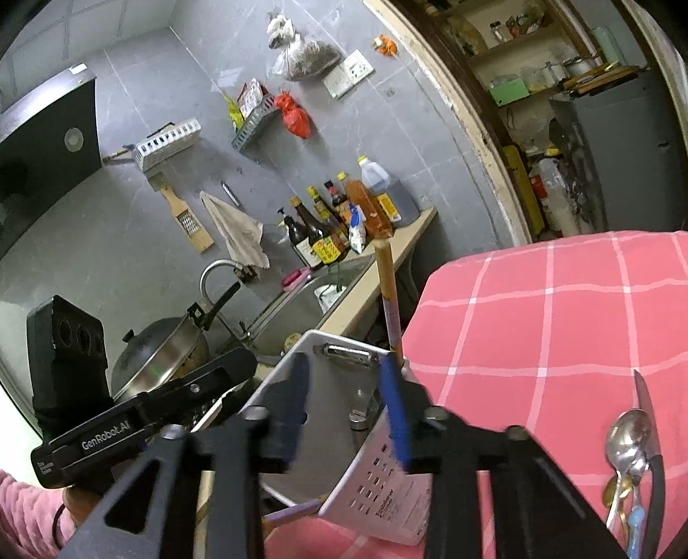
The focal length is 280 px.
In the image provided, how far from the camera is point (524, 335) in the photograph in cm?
24.5

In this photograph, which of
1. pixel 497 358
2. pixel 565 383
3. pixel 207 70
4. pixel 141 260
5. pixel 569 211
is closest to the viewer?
pixel 565 383

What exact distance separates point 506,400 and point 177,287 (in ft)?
3.008

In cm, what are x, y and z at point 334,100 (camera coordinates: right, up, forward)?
(-3.0, 57.8, 75.7)

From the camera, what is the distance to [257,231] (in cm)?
93.5

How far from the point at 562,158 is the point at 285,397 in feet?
6.128

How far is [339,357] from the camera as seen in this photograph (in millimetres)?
198

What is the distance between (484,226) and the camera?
761 mm

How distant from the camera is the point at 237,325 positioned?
0.905m

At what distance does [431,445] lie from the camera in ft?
0.219

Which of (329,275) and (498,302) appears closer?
(498,302)

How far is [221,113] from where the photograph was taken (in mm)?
951

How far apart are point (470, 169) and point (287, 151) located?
27.54 inches

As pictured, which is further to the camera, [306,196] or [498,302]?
[306,196]

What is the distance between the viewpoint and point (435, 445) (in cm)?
6.6

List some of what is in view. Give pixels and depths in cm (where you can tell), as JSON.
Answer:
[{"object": "peeler", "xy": [346, 352], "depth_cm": 19.3}, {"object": "knife", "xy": [645, 400]}]

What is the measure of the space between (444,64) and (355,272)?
67.2 centimetres

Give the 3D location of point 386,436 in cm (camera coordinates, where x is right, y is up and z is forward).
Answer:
(2.4, -8.8, 13.6)
